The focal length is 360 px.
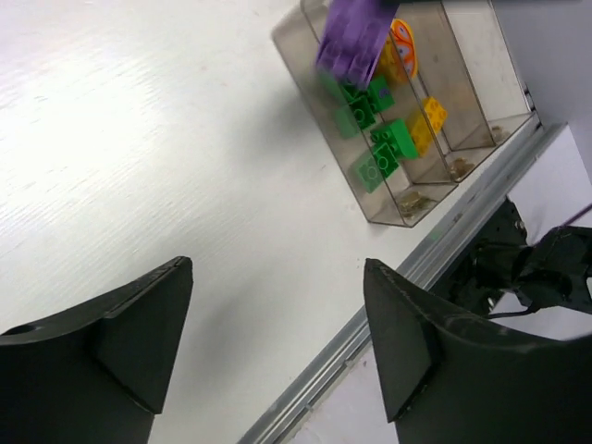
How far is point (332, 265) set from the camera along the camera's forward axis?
1.292 feet

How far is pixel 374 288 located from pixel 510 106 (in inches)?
20.41

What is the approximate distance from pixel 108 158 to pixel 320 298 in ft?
0.798

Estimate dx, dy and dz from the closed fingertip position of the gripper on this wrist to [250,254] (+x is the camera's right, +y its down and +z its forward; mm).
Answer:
(-32, 11, 201)

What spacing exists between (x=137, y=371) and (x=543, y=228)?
64.3 centimetres

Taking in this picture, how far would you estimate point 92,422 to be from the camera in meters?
0.078

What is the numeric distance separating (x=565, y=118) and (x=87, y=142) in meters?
0.673

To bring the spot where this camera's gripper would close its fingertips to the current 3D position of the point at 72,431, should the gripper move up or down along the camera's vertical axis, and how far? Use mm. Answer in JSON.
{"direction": "down", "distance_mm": 26}

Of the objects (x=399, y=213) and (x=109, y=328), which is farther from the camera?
(x=399, y=213)

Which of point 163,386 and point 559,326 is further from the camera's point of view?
point 559,326

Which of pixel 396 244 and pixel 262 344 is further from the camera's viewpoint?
pixel 396 244

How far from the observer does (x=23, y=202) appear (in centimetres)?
26.7

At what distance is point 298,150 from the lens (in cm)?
36.7

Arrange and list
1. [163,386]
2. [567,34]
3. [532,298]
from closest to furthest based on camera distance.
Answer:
[163,386] < [532,298] < [567,34]

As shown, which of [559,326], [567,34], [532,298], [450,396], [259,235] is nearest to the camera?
[450,396]

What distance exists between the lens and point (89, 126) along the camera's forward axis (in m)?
0.283

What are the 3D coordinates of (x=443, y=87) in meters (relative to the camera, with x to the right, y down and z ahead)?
(0.190, -0.170, 0.444)

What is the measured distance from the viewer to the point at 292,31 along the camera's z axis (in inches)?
13.97

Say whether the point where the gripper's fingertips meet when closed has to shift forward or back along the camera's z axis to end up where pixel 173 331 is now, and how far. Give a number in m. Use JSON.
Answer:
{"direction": "back", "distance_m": 0.022}

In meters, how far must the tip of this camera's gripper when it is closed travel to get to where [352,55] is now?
0.121

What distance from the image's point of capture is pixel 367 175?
0.363 meters

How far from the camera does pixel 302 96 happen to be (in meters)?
0.367

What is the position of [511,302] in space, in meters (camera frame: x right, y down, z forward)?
(0.335, 0.116, 0.541)

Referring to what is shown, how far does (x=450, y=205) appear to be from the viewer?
1.564 feet

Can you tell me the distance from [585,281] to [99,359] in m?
0.430

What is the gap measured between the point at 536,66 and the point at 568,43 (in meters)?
0.046

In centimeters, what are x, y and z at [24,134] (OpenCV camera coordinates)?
(-19.5, -6.7, 26.4)
